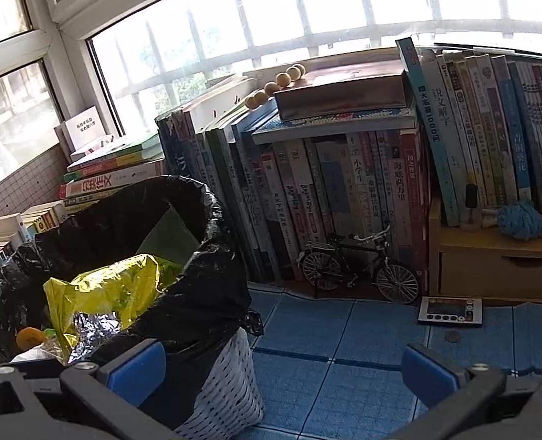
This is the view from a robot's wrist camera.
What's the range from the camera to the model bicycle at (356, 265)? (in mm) around 506 mm
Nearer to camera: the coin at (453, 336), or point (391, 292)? the coin at (453, 336)
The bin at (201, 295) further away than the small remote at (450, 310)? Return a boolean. false
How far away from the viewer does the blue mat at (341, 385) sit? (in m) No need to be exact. around 0.39 m
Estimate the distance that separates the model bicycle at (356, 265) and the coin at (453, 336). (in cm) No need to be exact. around 17 cm
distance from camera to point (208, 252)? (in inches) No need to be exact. around 10 in
